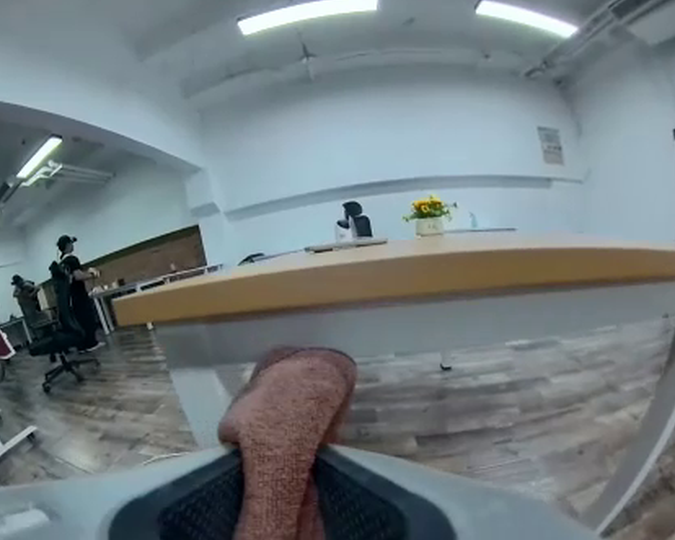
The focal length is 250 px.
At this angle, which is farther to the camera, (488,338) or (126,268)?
(126,268)

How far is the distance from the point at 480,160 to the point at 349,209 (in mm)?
2033

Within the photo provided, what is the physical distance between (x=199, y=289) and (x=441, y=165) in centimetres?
369.8

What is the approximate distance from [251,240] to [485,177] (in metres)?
3.388

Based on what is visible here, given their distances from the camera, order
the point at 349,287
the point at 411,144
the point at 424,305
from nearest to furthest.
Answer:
1. the point at 349,287
2. the point at 424,305
3. the point at 411,144

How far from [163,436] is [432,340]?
4.307 feet

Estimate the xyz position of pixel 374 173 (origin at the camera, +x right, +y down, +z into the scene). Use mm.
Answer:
(497, -1262, 3260)

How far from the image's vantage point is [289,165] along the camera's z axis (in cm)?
324.5

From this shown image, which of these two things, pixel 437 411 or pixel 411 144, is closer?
pixel 437 411

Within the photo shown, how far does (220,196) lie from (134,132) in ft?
5.066

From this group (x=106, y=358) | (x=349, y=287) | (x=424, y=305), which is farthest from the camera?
(x=106, y=358)

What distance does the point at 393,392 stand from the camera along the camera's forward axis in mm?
1151

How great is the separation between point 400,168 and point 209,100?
9.118ft

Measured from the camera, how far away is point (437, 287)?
0.145m

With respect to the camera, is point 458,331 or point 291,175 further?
point 291,175

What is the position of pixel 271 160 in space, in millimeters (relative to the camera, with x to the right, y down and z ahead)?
(-846, -1517, 3228)

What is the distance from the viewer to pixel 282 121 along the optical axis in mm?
3150

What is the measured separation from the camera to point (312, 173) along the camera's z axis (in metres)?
3.261

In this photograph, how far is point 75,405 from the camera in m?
0.959

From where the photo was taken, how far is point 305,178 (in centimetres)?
327.4

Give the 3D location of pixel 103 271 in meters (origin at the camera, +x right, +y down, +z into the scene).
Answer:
(-4.395, -0.185, 3.432)

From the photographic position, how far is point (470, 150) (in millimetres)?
3191

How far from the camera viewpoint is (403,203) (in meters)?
3.353
